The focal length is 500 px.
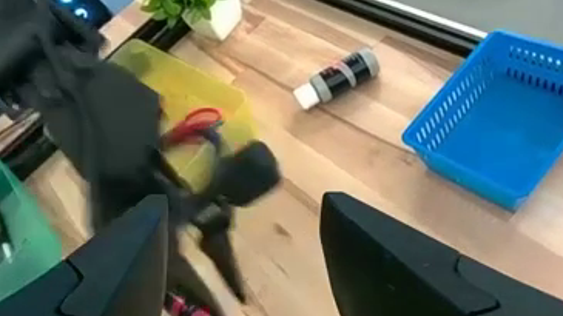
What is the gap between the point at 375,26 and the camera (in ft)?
2.132

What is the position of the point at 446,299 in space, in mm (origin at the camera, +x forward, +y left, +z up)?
(70, -21, -18)

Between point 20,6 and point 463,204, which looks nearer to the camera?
point 20,6

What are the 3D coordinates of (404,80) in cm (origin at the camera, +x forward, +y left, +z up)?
(58.9, -13.6, 8.8)

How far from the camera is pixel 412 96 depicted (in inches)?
22.55

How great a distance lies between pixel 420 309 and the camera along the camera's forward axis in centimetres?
7.7

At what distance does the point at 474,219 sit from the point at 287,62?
0.307 m

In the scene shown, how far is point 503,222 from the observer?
18.44 inches

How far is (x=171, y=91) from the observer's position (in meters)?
0.704

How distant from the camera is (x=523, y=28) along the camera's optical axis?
1.614 m

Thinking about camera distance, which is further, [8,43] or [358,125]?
[358,125]

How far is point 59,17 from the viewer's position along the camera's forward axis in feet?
1.063

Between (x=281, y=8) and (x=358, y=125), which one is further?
(x=281, y=8)

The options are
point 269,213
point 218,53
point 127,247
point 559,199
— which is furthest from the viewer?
point 218,53

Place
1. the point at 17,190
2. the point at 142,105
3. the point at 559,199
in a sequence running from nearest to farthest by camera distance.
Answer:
the point at 142,105 → the point at 559,199 → the point at 17,190

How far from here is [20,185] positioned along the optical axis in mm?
655

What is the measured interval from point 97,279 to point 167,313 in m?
0.481

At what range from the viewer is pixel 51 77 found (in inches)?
11.70

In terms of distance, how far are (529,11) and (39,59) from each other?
165.7cm

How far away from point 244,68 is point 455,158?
0.998 feet

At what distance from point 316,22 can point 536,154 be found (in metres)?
0.326

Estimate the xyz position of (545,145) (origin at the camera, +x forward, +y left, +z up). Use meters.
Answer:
(0.491, -0.235, 0.012)

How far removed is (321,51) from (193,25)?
203 millimetres
